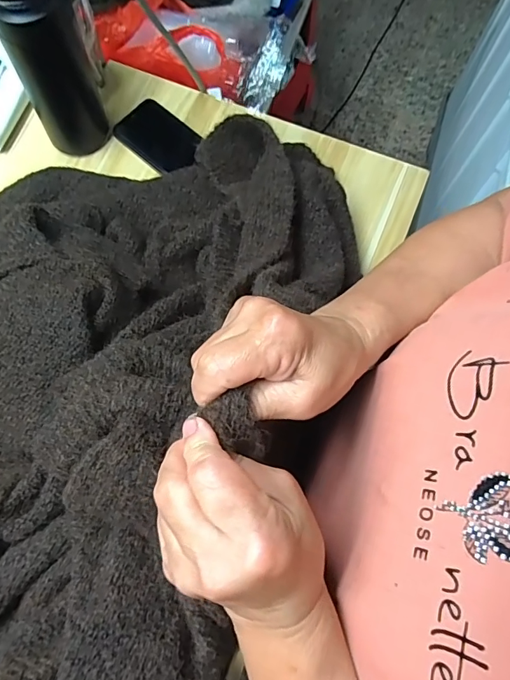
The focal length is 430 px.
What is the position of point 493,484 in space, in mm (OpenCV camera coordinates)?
(105, 66, 201)

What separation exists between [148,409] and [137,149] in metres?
0.463

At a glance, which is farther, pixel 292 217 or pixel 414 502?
pixel 292 217

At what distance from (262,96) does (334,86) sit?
103.2 centimetres

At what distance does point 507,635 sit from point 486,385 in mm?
104

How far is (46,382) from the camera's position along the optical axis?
1.103ft

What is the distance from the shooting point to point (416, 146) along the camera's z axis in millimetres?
1461

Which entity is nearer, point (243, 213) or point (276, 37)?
point (243, 213)

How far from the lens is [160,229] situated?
1.687 feet

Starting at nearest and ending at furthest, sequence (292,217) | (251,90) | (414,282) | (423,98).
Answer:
1. (414,282)
2. (292,217)
3. (251,90)
4. (423,98)

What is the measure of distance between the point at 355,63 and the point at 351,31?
3.94 inches

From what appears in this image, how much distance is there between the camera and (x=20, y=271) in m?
0.357

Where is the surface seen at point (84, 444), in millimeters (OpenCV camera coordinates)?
(-116, 71, 271)

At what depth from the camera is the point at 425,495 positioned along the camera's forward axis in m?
0.219

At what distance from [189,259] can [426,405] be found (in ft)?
1.145

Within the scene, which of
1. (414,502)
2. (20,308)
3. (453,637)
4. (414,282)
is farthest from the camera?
(20,308)

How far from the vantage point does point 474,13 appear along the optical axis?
1.561 metres

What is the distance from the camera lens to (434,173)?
1107mm

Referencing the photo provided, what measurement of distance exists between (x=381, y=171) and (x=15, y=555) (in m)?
0.616

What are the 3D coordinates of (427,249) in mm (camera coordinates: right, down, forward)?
(113, -59, 309)

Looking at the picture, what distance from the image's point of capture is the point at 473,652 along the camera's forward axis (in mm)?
175

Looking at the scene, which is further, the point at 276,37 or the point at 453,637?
the point at 276,37

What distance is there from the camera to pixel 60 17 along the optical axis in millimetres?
448
